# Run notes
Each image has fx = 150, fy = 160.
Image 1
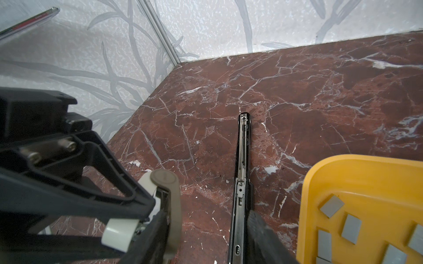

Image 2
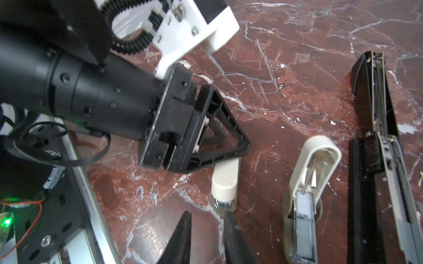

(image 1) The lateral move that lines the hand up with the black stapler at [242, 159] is 6.6 cm to the right.
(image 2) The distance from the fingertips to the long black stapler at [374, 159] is 17.6 cm.
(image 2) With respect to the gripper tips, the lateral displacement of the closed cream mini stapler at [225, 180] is 1.7 cm to the right.
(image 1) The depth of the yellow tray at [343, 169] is 17.4 cm.
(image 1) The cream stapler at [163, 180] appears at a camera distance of 12.9 cm.
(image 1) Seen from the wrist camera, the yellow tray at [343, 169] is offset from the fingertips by 16.2 cm to the right.
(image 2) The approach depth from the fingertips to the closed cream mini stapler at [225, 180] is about 2.9 cm.
